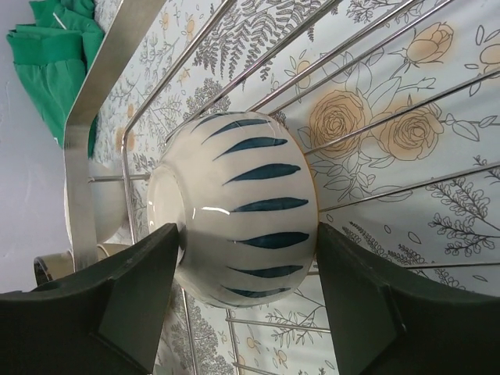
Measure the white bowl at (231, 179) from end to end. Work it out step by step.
True size ≈ 9.4 cm
Edges: (220, 113), (244, 306)
Apparent size = √((244 − 220)² + (306 − 113)²) = 194 px
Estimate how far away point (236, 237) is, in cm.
12.8
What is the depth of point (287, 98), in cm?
20.1
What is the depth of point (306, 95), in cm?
18.9
